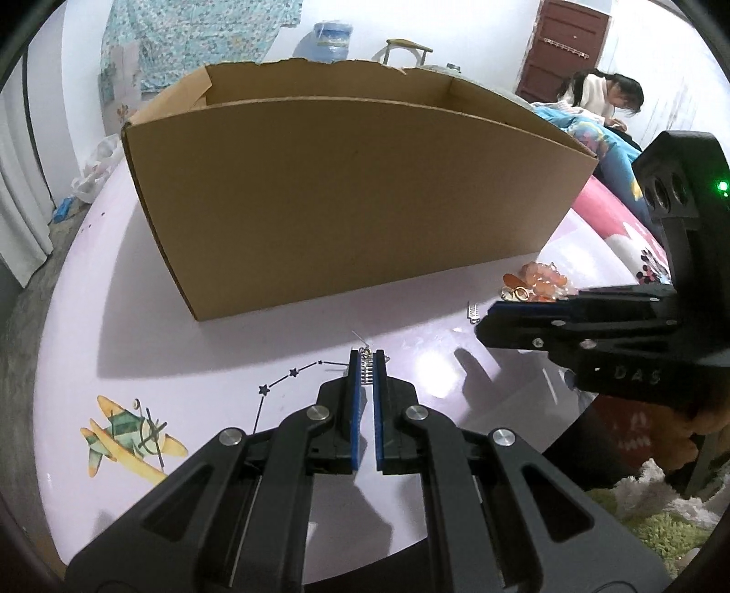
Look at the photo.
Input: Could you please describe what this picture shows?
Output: A black gripper holds a small metallic item over a glossy, pale table with a cardboard box on it, while another black gripper reaches in from the right and a person sits in the background.
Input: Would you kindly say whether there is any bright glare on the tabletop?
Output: Yes, there is a bright reflection.
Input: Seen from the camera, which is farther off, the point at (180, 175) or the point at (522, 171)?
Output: That's the point at (522, 171).
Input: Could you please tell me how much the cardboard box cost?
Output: Sorry, the photo can't show that.
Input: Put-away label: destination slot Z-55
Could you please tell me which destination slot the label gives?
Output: Z-55
